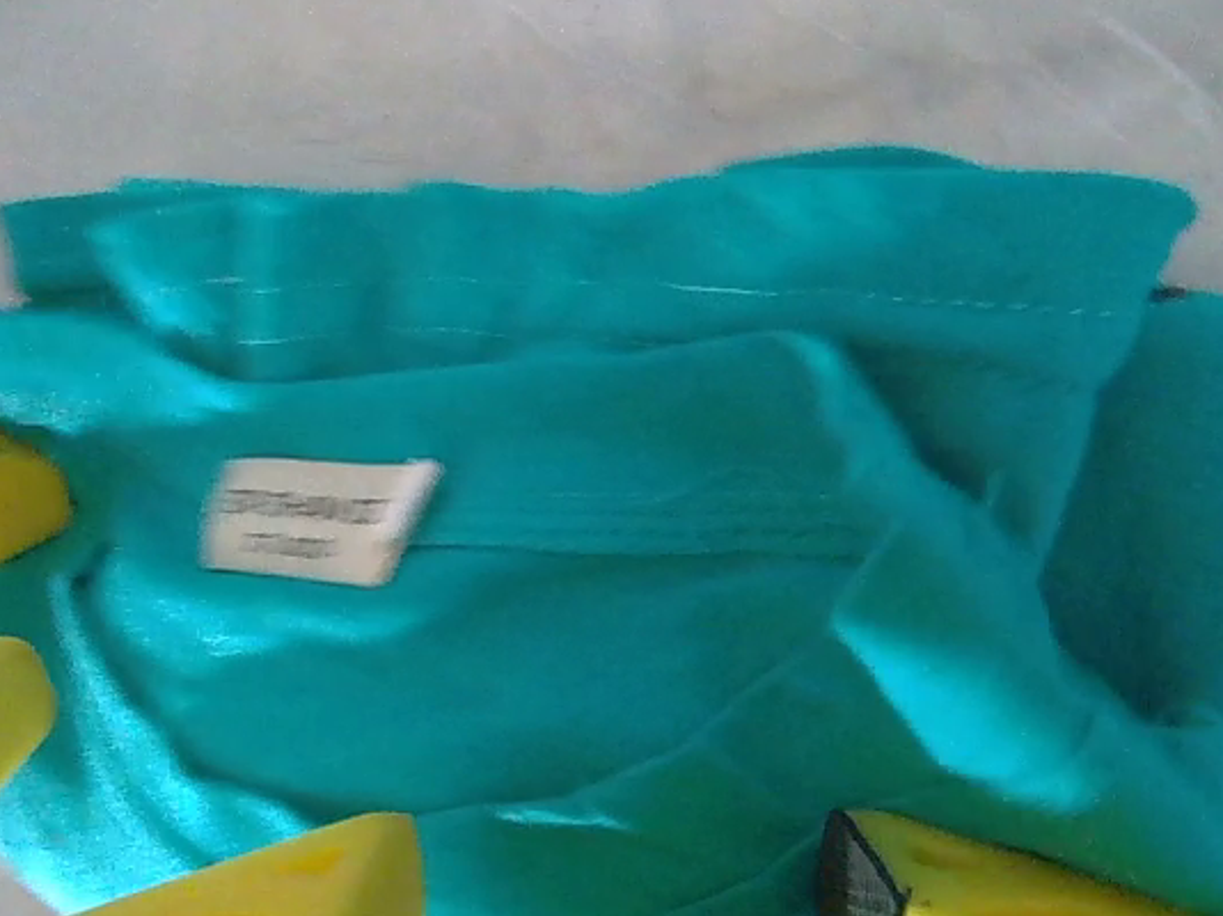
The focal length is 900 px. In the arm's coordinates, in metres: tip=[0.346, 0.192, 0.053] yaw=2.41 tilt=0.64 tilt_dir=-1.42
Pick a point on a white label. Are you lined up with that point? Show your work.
White label: pixel (294, 518)
Going straight down, the gripper lands at: (644, 842)
Error right in the image ≈ -0.051 m
Error up in the image ≈ 0.034 m
Image right, in the arm's axes = (cos(yaw), sin(yaw)) = (cos(2.41), sin(2.41)) = (-0.744, 0.668)
Image up, in the arm's axes = (-sin(yaw), cos(yaw)) = (-0.668, -0.744)
Move = error right * image right + error up * image up = -0.051 * (-0.744, 0.668) + 0.034 * (-0.668, -0.744) = (0.015, -0.059) m
Target = tip + move = (0.346, 0.192) + (0.015, -0.059) = (0.361, 0.133) m
Distance to move = sqrt(0.015^2 + (-0.059)^2) = 0.061 m
Lined up (within 0.02 m)? 0.061 >= 0.02, so no
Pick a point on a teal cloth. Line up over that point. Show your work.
Teal cloth: pixel (850, 495)
Going straight down, the gripper lands at: (644, 842)
Error right in the image ≈ 0.020 m
Error up in the image ≈ 0.037 m
Image right, in the arm's axes = (cos(yaw), sin(yaw)) = (cos(2.41), sin(2.41)) = (-0.744, 0.668)
Image up, in the arm's axes = (-sin(yaw), cos(yaw)) = (-0.668, -0.744)
Move = error right * image right + error up * image up = 0.020 * (-0.744, 0.668) + 0.037 * (-0.668, -0.744) = (-0.040, -0.014) m
Target = tip + move = (0.346, 0.192) + (-0.040, -0.014) = (0.306, 0.178) m
Distance to move = sqrt((-0.040)^2 + (-0.014)^2) = 0.042 m
Lined up already (within 0.02 m)? 0.042 >= 0.02, so no
